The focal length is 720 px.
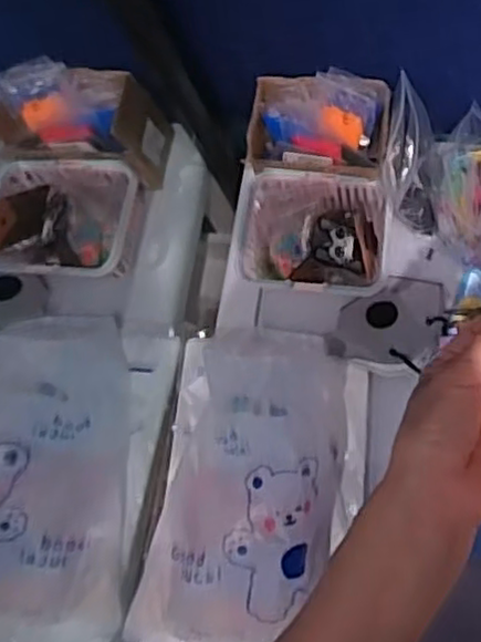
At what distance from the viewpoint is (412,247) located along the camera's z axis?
81.0cm

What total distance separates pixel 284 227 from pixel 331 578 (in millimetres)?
432

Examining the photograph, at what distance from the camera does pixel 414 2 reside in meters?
0.592

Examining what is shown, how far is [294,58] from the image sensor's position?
702mm

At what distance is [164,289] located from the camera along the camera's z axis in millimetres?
882

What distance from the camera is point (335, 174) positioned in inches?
29.54

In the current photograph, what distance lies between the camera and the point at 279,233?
793mm

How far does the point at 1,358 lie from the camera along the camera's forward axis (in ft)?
2.457

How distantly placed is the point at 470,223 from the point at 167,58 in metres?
0.368

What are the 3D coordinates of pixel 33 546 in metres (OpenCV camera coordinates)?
(-0.176, 0.188, 0.763)

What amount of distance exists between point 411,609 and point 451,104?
50.4cm

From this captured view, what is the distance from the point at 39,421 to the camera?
77.5cm

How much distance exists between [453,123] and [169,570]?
1.686 ft

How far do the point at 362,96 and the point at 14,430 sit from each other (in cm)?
46.1

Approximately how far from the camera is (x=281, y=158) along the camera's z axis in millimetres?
764

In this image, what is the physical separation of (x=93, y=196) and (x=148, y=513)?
12.86 inches

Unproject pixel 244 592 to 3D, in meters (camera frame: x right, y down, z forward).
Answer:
(0.012, 0.226, 0.717)

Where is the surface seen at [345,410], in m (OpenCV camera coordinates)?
(0.112, 0.086, 0.781)
